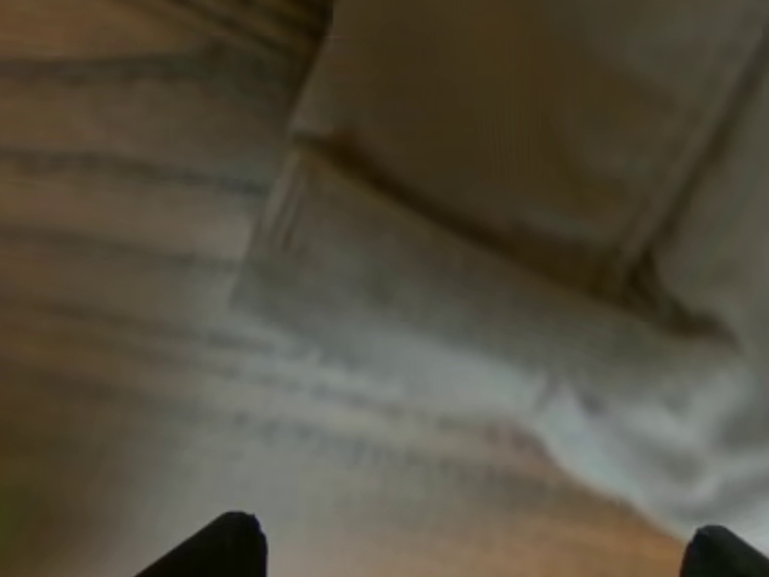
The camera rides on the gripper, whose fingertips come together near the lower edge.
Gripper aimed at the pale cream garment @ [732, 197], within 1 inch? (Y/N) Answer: N.
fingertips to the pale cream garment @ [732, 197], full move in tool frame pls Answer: Right: 0.036 m, up: 0.041 m and forward: 0.025 m.
